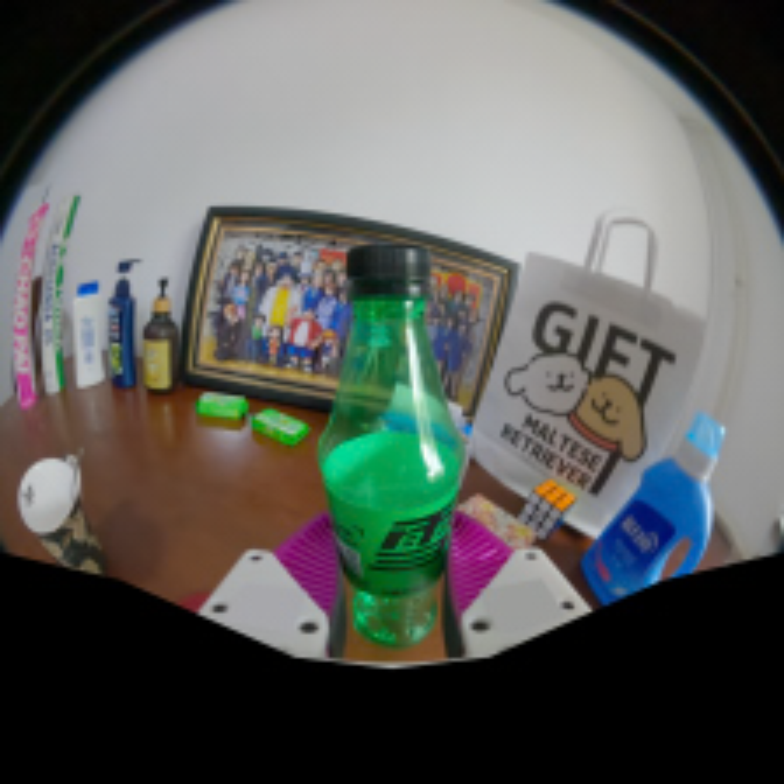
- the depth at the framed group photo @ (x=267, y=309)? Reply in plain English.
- From the lens, the framed group photo @ (x=267, y=309) is about 0.50 metres away.
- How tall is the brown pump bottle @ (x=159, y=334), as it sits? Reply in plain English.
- The brown pump bottle @ (x=159, y=334) stands 0.16 metres high.
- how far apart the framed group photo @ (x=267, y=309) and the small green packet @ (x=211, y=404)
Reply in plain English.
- Measured in 3D, the distance from the framed group photo @ (x=267, y=309) to the small green packet @ (x=211, y=404) is 0.19 metres.
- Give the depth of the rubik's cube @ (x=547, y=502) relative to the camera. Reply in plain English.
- The depth of the rubik's cube @ (x=547, y=502) is 0.34 metres.
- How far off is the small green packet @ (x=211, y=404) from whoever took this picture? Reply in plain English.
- The camera's distance to the small green packet @ (x=211, y=404) comes out to 0.43 metres.
